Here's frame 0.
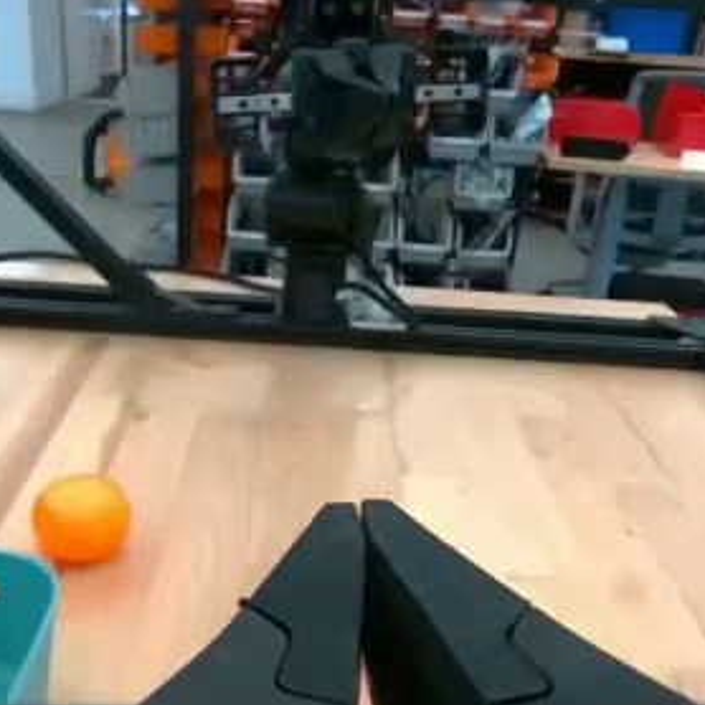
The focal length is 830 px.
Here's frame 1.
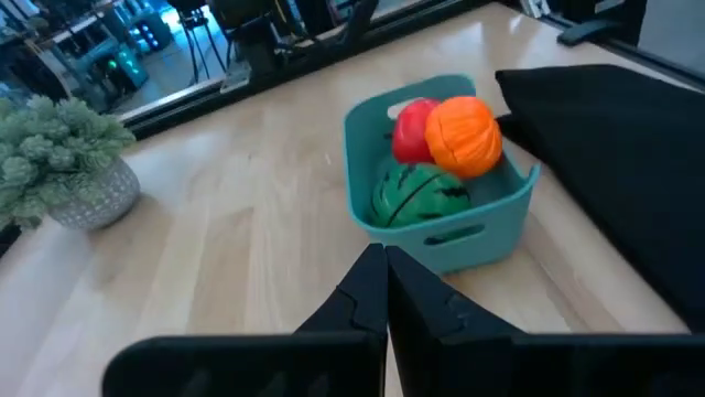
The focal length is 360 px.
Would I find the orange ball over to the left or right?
Right
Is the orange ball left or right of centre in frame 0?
Left
